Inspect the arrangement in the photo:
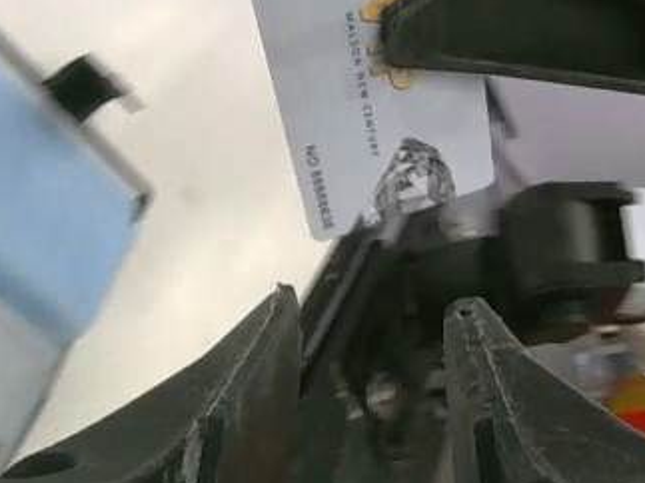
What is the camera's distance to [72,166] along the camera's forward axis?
0.305 meters

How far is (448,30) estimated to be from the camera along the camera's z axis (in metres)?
0.182

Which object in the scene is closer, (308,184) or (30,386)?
(308,184)

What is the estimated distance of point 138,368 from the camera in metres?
0.325

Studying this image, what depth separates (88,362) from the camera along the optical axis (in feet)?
1.006

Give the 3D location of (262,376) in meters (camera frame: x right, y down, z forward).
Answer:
(-0.008, 0.018, 0.104)

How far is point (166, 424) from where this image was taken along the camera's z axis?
8.9 cm

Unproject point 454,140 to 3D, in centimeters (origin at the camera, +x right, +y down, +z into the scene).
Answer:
(3.5, -2.7, 20.5)

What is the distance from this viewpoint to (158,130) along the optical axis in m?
0.364

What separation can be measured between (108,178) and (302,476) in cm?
17.5

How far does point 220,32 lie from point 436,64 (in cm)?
25.5

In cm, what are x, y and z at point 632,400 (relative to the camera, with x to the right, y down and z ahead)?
(32.2, 16.6, 78.7)

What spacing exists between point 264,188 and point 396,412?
0.156 meters

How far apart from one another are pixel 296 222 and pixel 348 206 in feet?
0.767

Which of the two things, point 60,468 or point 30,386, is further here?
point 30,386

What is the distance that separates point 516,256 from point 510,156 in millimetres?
349

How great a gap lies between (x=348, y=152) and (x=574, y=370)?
0.639 meters

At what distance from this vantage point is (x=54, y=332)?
287 mm

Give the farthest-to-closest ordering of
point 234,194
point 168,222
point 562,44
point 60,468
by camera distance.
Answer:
1. point 234,194
2. point 168,222
3. point 562,44
4. point 60,468

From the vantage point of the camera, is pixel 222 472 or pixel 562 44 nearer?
pixel 222 472

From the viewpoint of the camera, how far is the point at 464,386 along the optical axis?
0.099 m

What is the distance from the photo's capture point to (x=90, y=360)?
0.308 metres

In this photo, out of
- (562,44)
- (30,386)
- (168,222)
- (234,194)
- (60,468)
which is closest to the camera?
(60,468)
